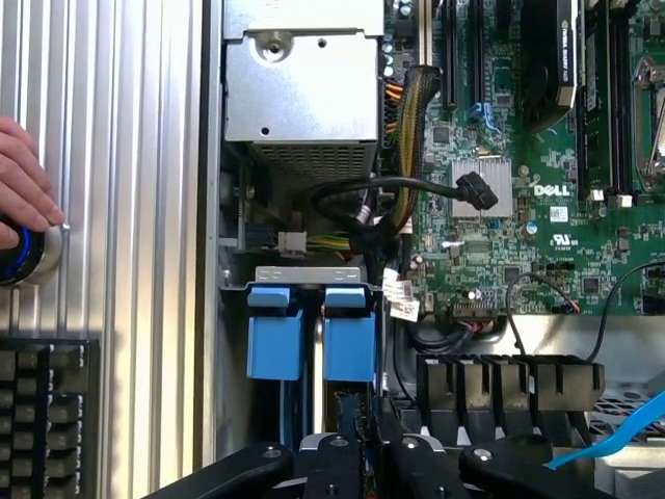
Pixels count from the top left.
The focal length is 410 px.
The distance from the camera to the half-hidden disk at x=347, y=348 is 171 millimeters.
Between point x=168, y=20 and point x=626, y=106, the lens is nearest to point x=626, y=106.
Measured from the camera, point x=509, y=29 is 314 millimeters away.
